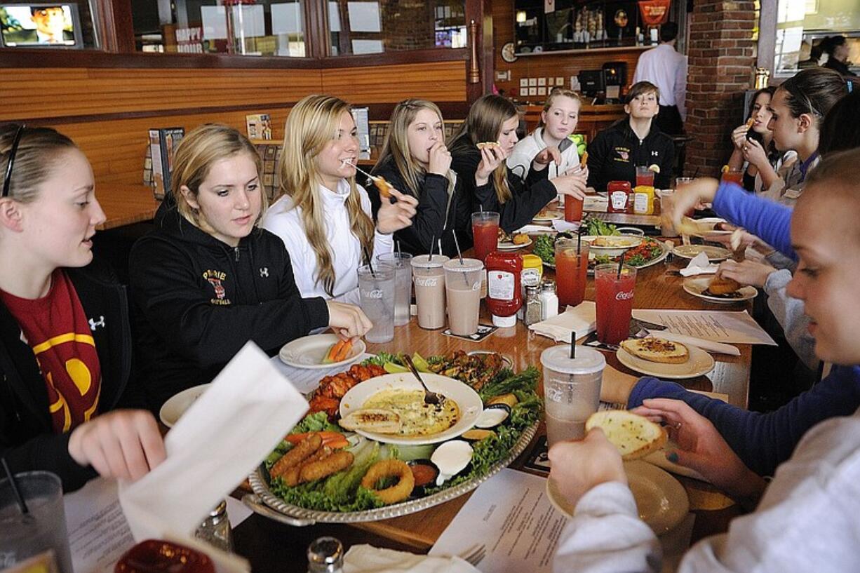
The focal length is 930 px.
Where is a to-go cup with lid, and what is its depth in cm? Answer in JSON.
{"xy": [570, 390], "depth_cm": 144.2}
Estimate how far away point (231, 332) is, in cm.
194.6
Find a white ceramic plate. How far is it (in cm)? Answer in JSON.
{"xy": [411, 383], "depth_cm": 165.1}
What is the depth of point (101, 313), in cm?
186.4
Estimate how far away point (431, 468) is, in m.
1.400
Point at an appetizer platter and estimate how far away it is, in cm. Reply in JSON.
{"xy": [398, 439], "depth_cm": 143.7}
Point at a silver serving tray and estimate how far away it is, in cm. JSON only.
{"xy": [386, 512], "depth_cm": 128.9}
